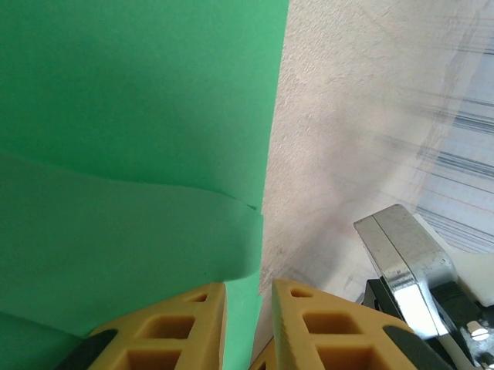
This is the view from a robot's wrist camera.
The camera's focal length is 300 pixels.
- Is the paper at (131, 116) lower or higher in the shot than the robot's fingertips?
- higher
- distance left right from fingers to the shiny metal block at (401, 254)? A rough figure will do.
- 6 cm right
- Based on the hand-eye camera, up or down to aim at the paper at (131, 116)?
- up
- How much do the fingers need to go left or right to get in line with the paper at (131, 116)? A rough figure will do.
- 2 cm left
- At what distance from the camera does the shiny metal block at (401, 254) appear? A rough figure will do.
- about 12 cm
